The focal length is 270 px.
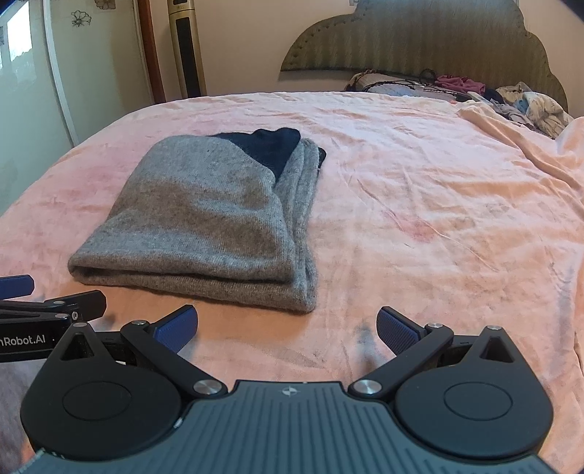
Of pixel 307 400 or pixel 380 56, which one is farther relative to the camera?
pixel 380 56

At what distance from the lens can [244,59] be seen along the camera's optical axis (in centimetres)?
115.4

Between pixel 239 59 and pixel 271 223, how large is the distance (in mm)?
1372

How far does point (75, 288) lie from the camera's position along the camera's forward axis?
0.610ft

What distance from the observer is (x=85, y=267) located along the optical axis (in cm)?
19.0

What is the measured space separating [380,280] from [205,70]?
147.9 cm

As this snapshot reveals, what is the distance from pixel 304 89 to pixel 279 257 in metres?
1.370

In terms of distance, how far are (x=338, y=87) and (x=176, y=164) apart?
4.229 feet

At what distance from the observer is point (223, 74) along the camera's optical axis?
3.962ft

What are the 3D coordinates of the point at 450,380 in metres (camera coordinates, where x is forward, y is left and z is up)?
(0.053, -0.040, -0.034)

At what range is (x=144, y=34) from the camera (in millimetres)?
995

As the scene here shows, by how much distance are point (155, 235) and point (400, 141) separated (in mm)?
345

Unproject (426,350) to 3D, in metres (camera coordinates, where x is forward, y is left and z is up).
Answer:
(0.070, -0.042, -0.033)

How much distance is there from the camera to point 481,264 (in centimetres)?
17.7

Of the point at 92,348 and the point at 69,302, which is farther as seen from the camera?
the point at 69,302

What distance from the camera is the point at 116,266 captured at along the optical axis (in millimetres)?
174

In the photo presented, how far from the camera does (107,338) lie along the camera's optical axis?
0.073m

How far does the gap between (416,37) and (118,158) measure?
142.9 centimetres

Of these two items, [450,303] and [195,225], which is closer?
[450,303]

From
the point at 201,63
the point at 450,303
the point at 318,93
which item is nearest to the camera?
the point at 450,303

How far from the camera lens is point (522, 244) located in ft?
0.600

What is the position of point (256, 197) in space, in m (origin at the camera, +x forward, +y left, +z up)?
(0.211, 0.026, 0.036)

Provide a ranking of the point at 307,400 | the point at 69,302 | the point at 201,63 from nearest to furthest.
the point at 307,400 → the point at 69,302 → the point at 201,63
